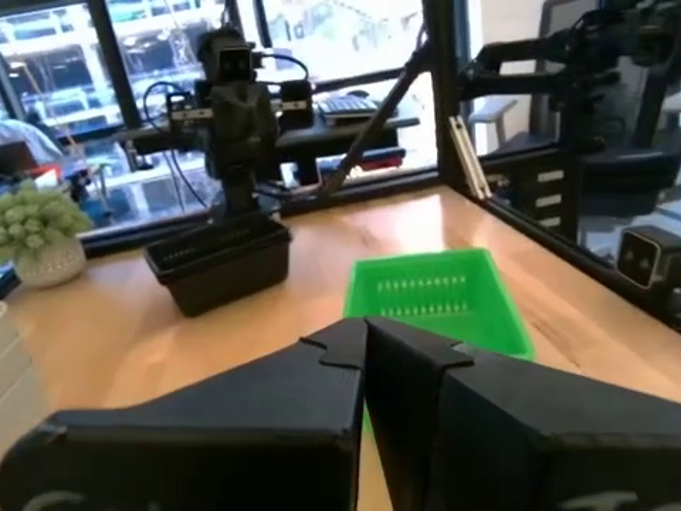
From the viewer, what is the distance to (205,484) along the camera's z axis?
41 millimetres

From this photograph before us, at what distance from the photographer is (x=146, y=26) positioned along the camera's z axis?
267.7 cm

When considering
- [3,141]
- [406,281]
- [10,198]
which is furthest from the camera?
[3,141]

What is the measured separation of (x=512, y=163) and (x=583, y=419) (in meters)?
0.865

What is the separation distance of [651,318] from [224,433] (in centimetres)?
44.5

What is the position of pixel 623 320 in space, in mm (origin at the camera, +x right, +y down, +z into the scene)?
(239, 55, 396)

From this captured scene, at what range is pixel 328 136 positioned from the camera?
1133mm

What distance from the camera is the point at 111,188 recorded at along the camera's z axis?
2.761 meters

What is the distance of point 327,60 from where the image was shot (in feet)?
10.648

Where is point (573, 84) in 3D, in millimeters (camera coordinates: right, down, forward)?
(406, -298, 815)

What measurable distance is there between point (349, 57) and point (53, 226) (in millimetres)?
3001

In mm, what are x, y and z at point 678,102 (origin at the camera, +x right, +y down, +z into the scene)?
(1067, -482, 1485)

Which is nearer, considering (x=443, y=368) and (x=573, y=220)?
(x=443, y=368)

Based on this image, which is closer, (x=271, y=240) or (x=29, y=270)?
(x=271, y=240)

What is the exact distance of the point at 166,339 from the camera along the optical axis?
19.21 inches

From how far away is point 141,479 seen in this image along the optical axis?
41 millimetres

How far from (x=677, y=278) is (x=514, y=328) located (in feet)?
0.606

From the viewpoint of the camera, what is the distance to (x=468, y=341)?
38.2cm

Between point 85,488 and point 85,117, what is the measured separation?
358.4 centimetres

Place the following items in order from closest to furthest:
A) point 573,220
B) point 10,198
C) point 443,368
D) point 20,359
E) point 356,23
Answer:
point 443,368 → point 20,359 → point 10,198 → point 573,220 → point 356,23

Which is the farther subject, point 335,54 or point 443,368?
point 335,54

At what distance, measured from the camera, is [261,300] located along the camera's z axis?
1.763ft

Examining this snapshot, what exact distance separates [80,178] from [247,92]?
2.009 metres
